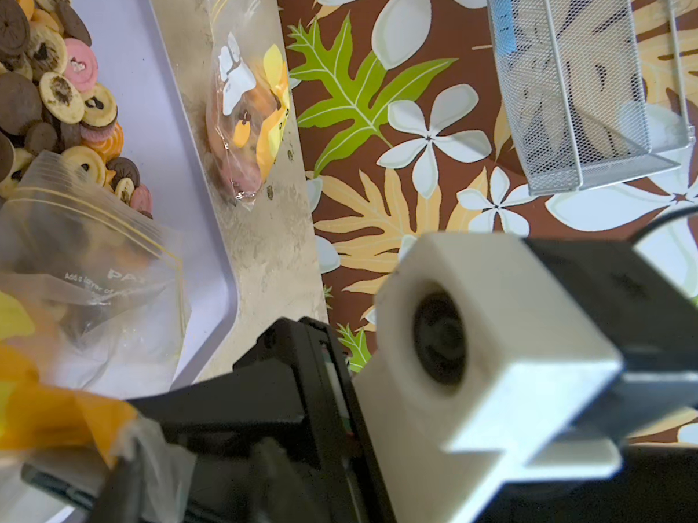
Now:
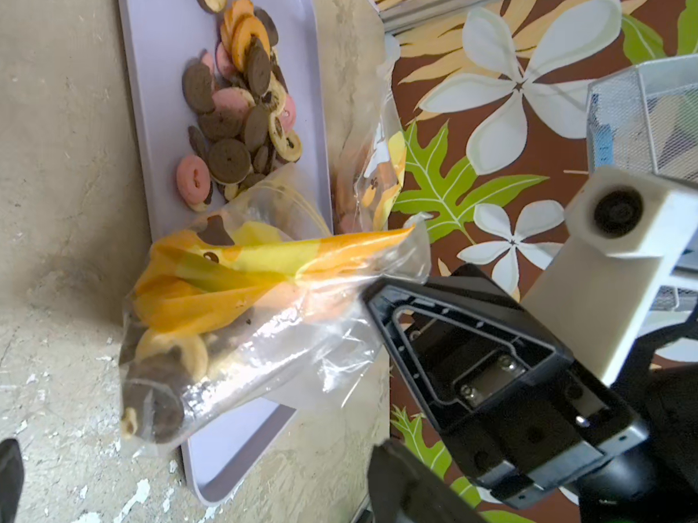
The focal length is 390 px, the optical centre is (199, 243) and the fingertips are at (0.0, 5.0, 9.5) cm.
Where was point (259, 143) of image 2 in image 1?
[28, 120]
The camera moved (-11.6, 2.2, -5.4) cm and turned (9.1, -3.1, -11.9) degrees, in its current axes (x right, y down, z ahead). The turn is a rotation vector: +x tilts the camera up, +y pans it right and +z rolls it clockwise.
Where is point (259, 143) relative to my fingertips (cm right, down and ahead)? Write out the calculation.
Same point in image 1: (28, 120)
Lens distortion: small
Without the rotation = (28, 120) rotated by (-9.1, 3.1, 11.9) degrees = (80, 159)
Disparity in x = 80 - 259 = -179 px
Pixels from centre = 80 - 199 = -119 px
Depth = (focal length · move right - pixels from centre · move ahead) / disparity = (390 · (-11.6) - (-119) · (-5.4)) / (-179) = (-4524 - 642.6) / (-179) = -5166.6 / (-179) = 28.9 cm
Right of the camera ≈ 4.4 cm
Down from the camera ≈ -7.0 cm
Offset = (right, down, depth) - fingertips = (4.4, -7.0, 28.9) - (0.0, 5.0, 9.5) = (4.4, -12.0, 19.4) cm
Between the fingers? no
